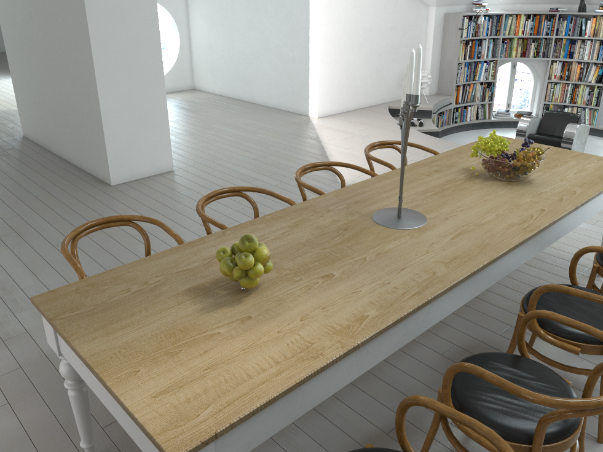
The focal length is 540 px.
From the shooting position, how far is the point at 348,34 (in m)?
7.94

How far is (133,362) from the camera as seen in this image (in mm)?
1682

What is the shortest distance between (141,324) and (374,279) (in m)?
0.88

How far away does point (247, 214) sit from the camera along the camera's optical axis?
15.6 ft

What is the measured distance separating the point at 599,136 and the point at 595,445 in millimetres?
8585

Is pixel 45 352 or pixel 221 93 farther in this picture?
pixel 221 93

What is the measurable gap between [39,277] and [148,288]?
82.3 inches

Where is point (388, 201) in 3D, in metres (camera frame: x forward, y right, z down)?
(2.87, 0.46, -0.13)

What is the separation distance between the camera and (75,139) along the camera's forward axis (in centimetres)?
580

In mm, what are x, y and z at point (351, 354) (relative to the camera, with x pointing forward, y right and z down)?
(1826, 167, 427)

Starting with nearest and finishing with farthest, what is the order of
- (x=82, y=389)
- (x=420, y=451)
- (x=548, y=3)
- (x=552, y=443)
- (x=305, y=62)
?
(x=552, y=443)
(x=82, y=389)
(x=420, y=451)
(x=305, y=62)
(x=548, y=3)

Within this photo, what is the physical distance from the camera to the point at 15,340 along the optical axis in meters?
3.11

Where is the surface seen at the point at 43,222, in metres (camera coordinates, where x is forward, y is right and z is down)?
(4.60, -2.18, -0.03)

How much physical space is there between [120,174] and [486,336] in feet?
12.7

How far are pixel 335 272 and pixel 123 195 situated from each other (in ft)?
11.6

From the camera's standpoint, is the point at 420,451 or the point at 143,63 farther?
the point at 143,63

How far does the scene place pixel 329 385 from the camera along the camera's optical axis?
1.79 meters

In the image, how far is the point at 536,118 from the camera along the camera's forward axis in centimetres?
827

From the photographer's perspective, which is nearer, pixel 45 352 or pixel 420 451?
pixel 420 451

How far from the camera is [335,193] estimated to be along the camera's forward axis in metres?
2.97

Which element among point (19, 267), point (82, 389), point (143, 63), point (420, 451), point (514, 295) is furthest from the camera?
point (143, 63)

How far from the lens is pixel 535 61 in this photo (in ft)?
32.7

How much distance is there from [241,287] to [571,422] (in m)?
1.24
